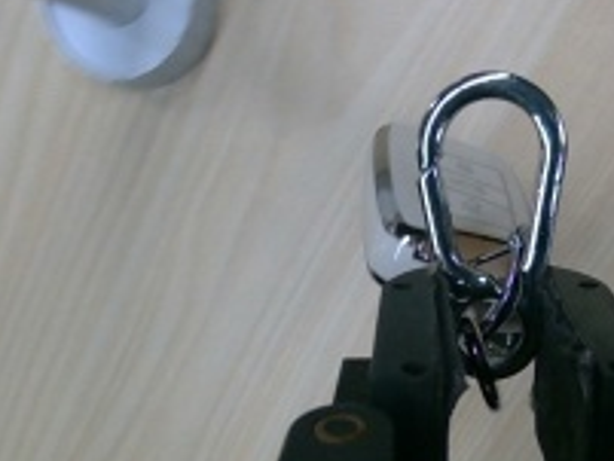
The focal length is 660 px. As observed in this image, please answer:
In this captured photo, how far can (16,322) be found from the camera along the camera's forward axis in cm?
28.4

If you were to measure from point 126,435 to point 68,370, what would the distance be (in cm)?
3.4

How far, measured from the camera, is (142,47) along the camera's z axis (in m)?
0.24

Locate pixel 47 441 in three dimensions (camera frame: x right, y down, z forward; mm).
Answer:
(-102, 85, 283)

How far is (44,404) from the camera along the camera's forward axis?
28.3 cm

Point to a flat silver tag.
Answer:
(401, 209)

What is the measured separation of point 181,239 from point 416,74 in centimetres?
10.5

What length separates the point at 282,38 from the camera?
24.0 cm

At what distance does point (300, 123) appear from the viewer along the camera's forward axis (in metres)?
0.24

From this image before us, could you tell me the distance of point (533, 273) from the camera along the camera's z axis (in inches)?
3.54

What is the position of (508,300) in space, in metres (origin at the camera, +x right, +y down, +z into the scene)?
(0.029, 0.010, 0.090)

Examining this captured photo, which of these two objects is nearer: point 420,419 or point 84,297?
point 420,419

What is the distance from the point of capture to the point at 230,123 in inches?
9.79

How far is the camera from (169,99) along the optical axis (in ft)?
0.84

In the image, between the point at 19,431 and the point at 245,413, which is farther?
the point at 19,431

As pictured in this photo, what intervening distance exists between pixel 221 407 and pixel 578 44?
0.597 feet

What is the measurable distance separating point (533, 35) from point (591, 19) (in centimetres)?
1.9

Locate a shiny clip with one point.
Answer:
(493, 175)
